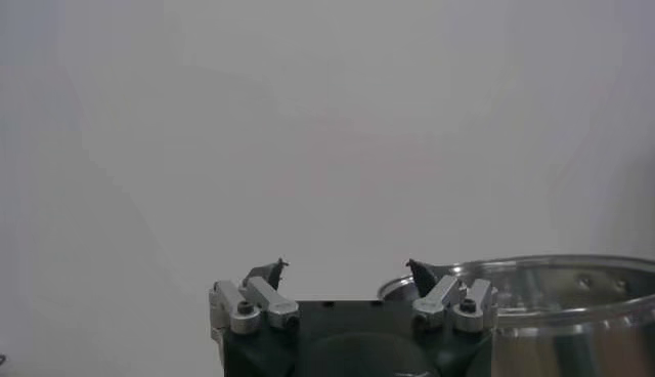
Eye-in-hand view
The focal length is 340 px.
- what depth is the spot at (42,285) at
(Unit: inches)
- 21.6 in
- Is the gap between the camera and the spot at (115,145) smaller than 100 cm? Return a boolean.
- true
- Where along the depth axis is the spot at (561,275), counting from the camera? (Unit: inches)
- 17.8 in
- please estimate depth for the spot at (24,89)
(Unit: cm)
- 54.9 cm
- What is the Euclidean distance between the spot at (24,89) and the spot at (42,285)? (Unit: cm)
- 32.3 cm
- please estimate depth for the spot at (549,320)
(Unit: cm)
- 24.3 cm
